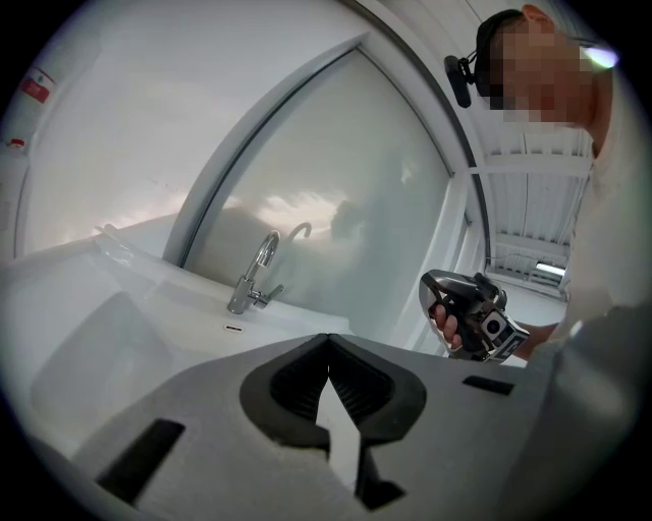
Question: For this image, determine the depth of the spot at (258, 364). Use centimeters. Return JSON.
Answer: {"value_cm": 6.5}

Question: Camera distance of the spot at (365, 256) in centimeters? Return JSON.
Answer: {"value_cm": 88.1}

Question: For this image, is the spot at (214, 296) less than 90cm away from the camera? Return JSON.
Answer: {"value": true}

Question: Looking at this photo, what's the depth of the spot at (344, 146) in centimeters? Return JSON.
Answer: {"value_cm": 68.2}

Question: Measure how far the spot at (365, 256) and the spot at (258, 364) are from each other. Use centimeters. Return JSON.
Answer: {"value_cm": 85.9}

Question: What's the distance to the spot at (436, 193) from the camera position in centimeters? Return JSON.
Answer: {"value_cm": 122.4}

